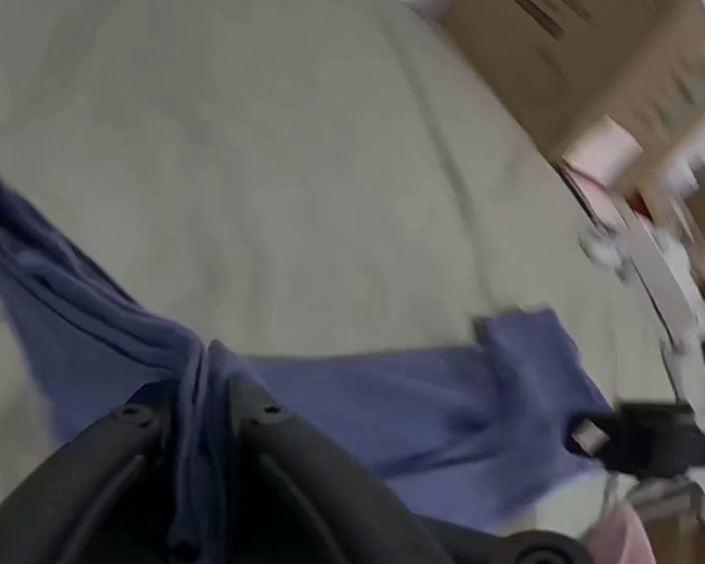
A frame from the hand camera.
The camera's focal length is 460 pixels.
When the surface at column 564, row 263 and the surface at column 491, row 246 are compared by distance to the camera, the closer is the surface at column 491, row 246.
The distance between the lens and the surface at column 523, row 245 is 0.61 metres.
Measured from the camera, the surface at column 337, row 396 is 0.33 metres away.
